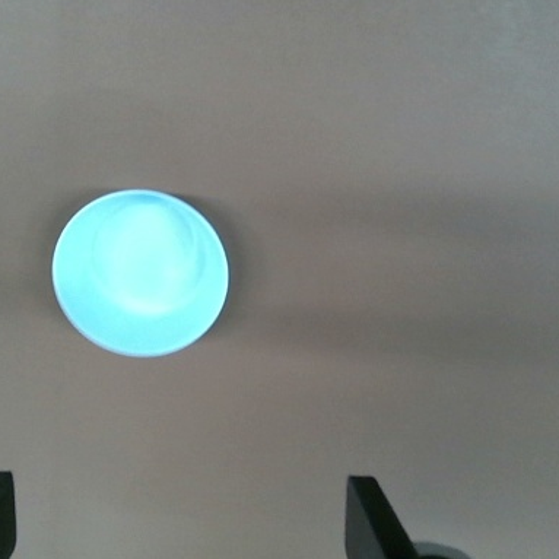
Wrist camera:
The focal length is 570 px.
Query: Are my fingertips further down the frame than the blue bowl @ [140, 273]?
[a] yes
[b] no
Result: [a]
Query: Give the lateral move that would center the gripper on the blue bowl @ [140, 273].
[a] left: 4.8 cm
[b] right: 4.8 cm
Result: [a]
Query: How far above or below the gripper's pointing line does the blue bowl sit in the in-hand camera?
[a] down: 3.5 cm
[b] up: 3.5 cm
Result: [b]
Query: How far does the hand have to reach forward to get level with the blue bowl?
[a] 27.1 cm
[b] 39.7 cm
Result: [a]
